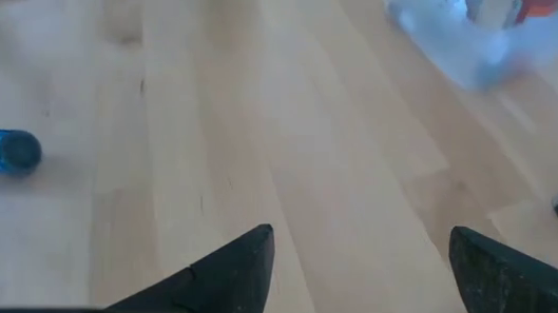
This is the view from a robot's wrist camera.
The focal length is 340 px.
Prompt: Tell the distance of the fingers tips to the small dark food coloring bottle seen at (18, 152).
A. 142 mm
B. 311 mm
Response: B.

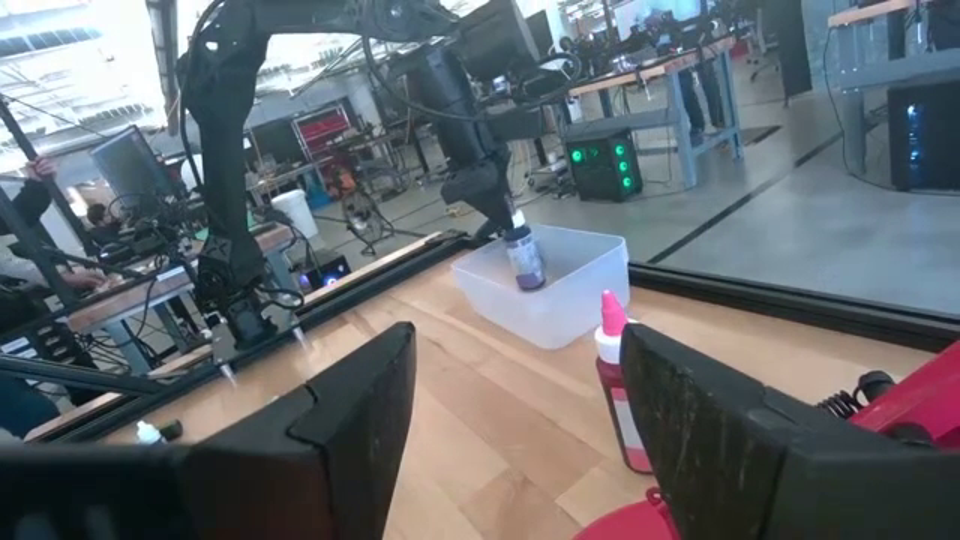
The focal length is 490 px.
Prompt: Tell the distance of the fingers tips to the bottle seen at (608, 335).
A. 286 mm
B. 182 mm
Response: B.

